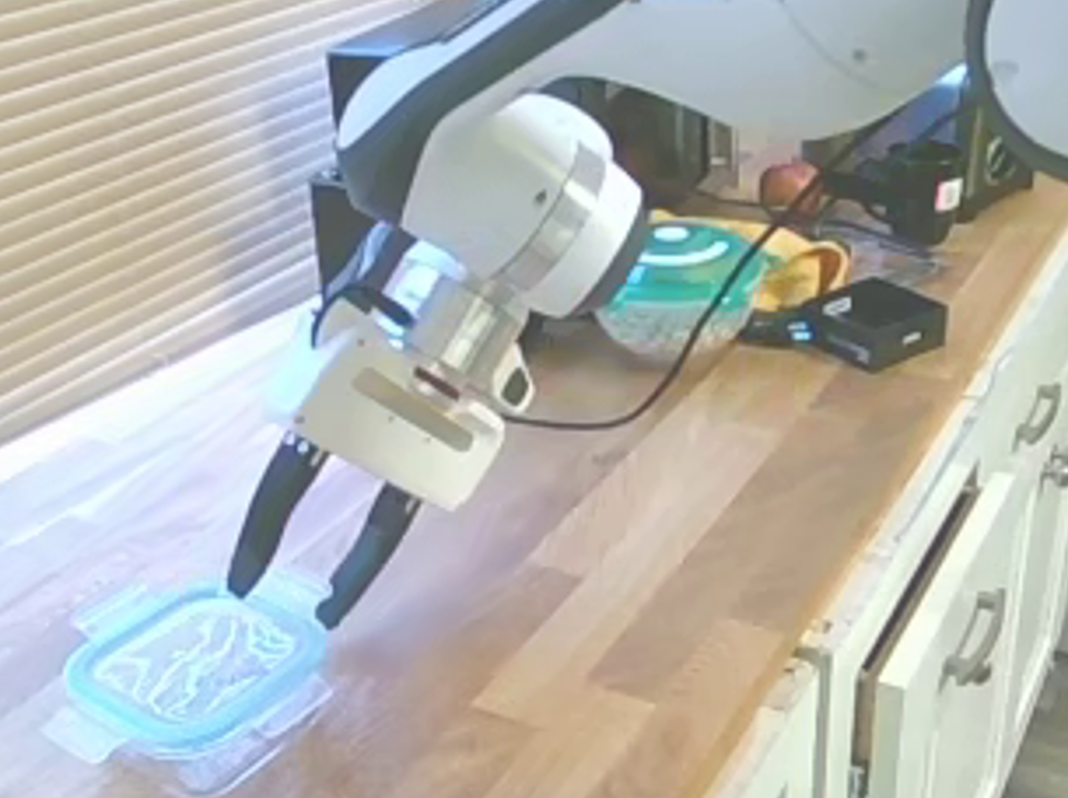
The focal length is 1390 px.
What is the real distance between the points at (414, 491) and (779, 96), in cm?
40.8
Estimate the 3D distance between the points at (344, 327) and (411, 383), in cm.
7.0
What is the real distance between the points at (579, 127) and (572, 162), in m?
0.08
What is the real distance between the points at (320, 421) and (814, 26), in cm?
36.7
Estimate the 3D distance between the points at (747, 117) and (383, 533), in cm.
39.8
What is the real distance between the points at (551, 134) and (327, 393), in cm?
19.1
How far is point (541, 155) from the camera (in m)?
0.74
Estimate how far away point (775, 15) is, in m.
0.56
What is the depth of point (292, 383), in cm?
77.6
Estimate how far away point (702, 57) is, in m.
0.59
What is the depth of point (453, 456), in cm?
89.6
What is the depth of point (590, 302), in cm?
76.4
